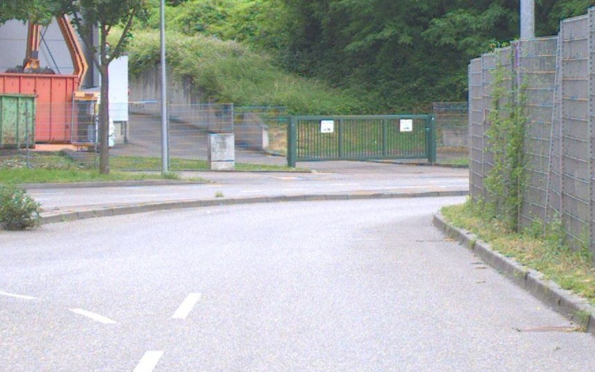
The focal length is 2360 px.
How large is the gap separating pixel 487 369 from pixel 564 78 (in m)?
14.1

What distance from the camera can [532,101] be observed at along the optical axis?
31077mm

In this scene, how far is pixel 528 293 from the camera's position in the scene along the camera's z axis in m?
21.8

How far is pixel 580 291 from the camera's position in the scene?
65.5 feet

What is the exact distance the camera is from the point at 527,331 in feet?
58.4

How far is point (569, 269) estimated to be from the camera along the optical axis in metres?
22.4

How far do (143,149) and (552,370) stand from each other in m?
60.2

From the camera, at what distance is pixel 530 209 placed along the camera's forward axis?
31.0 meters

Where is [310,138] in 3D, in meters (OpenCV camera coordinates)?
(0.44, -1.52, 75.61)

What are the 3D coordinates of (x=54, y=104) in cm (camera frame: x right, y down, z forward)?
(-747, -250, 7252)

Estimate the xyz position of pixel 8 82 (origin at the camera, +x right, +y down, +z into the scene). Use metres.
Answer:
(-9.72, -3.47, 79.48)

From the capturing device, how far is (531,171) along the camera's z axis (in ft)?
100

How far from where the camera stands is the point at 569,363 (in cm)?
1535

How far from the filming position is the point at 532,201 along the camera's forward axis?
3081cm
